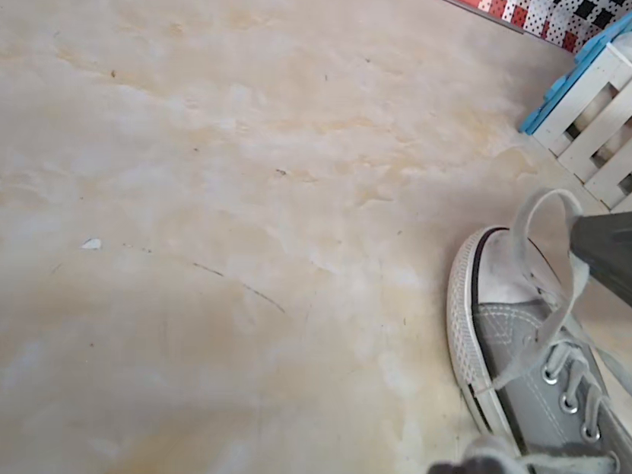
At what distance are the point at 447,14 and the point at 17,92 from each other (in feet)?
1.185

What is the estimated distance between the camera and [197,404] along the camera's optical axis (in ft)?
0.778

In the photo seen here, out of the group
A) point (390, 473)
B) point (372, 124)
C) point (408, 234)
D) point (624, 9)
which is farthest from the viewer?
point (624, 9)

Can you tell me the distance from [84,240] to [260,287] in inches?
3.00

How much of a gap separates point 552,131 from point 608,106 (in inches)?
2.15

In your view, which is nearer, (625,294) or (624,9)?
(625,294)

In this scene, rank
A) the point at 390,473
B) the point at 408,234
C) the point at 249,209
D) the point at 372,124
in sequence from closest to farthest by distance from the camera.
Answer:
1. the point at 390,473
2. the point at 249,209
3. the point at 408,234
4. the point at 372,124

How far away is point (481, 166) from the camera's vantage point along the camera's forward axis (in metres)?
0.379

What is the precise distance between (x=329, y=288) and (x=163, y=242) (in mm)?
81

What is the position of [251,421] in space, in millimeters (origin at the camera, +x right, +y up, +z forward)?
(-24, -73, 239)

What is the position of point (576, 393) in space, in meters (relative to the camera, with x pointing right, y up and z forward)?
(0.129, -0.074, 0.235)

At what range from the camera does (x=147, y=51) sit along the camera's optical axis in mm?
332

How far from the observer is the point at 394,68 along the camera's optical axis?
40.7 centimetres

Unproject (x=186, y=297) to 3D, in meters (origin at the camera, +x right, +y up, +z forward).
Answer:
(-0.054, -0.025, 0.260)

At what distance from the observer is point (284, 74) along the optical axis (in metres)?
0.360

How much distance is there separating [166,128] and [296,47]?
0.395 ft

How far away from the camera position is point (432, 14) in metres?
0.477

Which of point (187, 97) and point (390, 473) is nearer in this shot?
point (390, 473)

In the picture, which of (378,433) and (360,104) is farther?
(360,104)

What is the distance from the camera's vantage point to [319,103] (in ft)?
1.168

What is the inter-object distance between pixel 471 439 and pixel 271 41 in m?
0.276

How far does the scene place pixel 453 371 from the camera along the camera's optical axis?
10.91 inches

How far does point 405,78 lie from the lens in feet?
1.328
